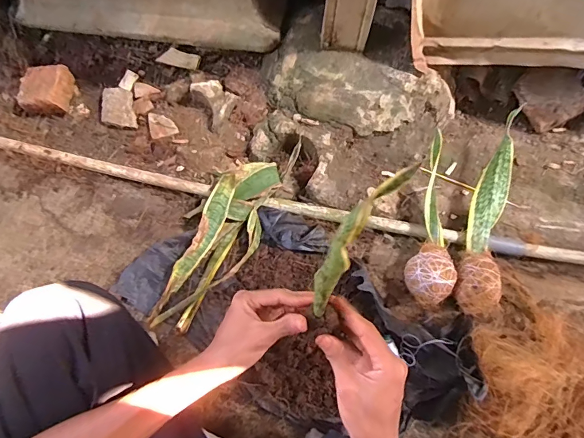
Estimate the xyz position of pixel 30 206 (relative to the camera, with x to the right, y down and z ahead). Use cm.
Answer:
(-49.2, -2.3, 74.0)

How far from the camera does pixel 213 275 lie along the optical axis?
0.683 meters

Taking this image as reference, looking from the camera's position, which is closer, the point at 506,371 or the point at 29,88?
the point at 506,371

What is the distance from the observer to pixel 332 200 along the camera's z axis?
28.37 inches

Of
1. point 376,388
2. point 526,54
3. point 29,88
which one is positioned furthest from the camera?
point 29,88

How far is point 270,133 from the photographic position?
0.720 m

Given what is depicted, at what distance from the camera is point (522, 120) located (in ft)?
2.708

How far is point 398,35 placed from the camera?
2.364 feet

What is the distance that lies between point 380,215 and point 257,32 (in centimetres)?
41.4

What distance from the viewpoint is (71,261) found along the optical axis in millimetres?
702

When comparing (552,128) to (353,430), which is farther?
(552,128)

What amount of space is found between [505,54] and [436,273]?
0.395 meters

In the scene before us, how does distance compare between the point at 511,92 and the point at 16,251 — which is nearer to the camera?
the point at 16,251

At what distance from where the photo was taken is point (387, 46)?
0.721 meters

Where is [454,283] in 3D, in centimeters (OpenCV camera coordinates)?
(25.2, 10.0, 62.9)

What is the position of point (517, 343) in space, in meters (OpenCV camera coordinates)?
(0.336, 0.186, 0.608)

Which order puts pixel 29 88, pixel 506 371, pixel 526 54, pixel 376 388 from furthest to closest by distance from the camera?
pixel 29 88
pixel 526 54
pixel 506 371
pixel 376 388

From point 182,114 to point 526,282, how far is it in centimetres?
69.9

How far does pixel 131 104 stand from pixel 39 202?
25.6 centimetres

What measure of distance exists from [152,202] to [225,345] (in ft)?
1.389

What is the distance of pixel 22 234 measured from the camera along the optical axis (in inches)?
28.40

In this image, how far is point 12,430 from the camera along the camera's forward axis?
1.397 ft

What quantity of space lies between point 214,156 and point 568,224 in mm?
669
